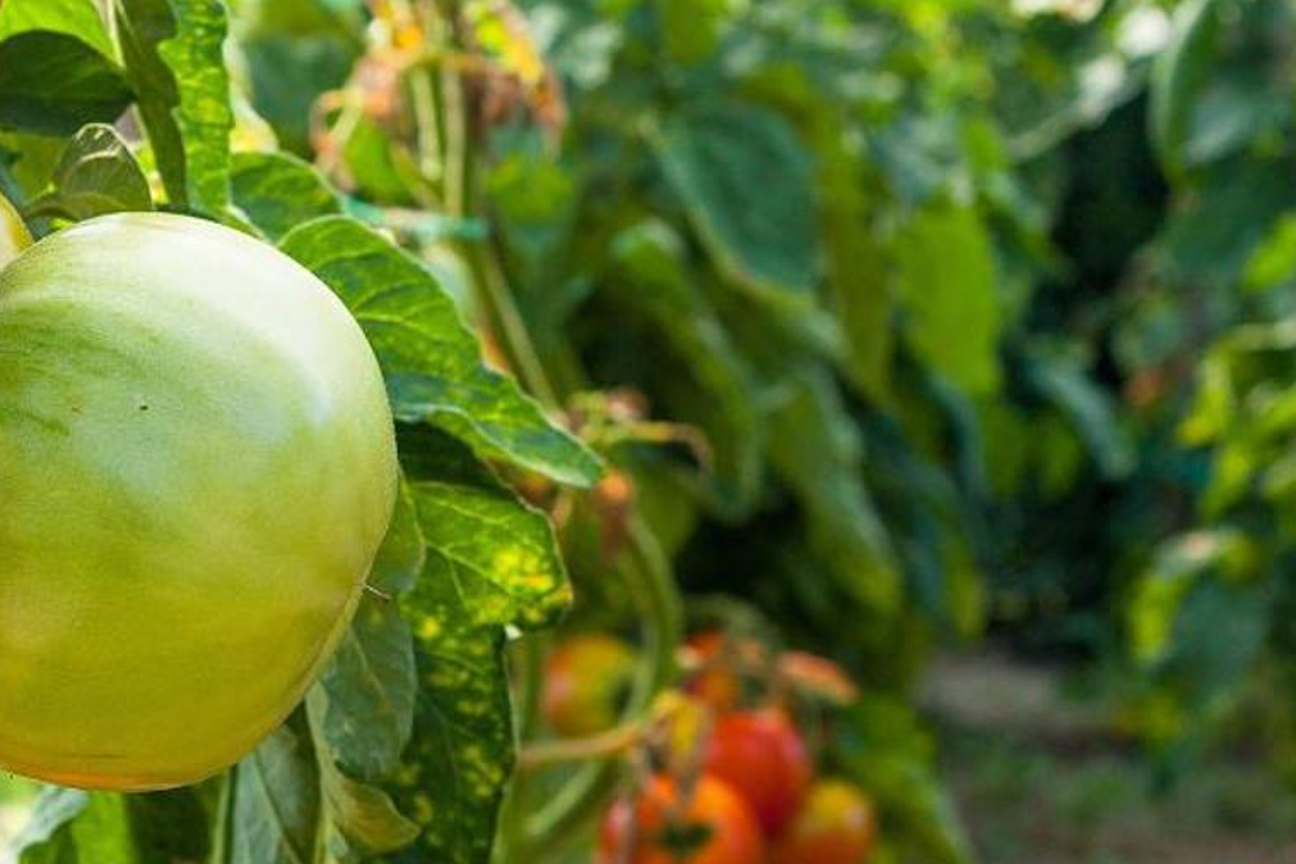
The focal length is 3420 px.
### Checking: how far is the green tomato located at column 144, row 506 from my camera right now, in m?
0.428 m

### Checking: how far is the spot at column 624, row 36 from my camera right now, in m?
1.417 m

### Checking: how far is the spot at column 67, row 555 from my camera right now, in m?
0.431 m

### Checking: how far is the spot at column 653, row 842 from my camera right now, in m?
1.152 m

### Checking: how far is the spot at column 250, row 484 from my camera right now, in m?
0.433 m

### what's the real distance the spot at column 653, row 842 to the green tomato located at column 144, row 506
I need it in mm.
742 mm

